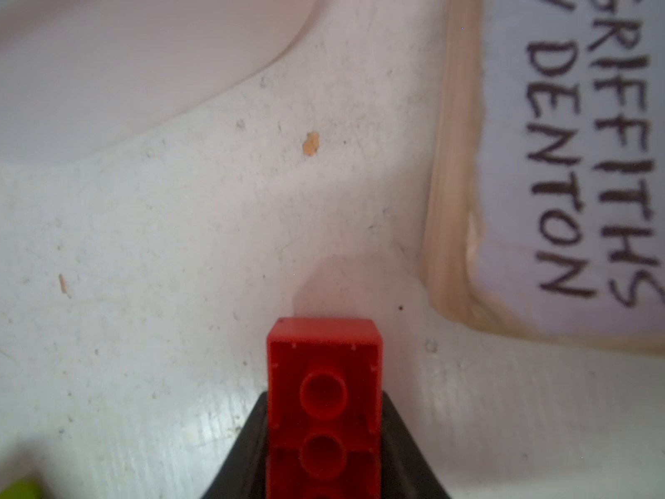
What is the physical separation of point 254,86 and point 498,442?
0.142 meters

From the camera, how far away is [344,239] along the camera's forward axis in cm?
9.8

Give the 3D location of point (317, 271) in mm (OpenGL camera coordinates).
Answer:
(-6, -7, -99)

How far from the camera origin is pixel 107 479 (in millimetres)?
107

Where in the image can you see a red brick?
(325, 379)

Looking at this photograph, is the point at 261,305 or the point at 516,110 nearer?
the point at 516,110

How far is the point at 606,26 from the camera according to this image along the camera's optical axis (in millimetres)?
66

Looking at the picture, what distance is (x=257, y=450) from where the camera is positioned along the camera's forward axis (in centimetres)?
7.0

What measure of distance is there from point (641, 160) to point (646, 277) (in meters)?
0.024

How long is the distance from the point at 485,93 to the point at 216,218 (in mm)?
88

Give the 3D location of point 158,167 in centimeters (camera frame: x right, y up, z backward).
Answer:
(-6.5, 2.8, -10.0)

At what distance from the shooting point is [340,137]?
96 millimetres

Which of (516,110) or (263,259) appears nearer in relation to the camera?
(516,110)

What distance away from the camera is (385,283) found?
0.321 ft

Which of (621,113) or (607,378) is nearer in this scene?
(621,113)

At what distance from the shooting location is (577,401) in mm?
96

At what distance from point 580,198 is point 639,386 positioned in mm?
74

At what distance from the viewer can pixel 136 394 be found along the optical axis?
10.5cm
